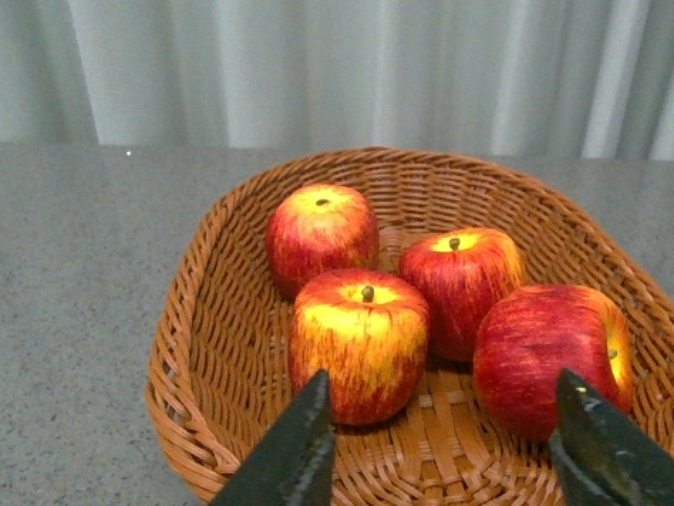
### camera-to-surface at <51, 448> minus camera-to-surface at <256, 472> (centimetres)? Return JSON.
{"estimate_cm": 21.3}

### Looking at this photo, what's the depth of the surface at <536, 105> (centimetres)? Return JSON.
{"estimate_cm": 63.7}

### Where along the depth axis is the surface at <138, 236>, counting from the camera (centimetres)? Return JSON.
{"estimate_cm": 47.9}

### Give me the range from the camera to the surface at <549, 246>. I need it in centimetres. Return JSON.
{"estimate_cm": 36.2}

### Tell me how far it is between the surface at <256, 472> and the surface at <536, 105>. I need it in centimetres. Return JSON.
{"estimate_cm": 64.4}

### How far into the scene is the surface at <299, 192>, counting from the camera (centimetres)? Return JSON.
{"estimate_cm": 36.1}

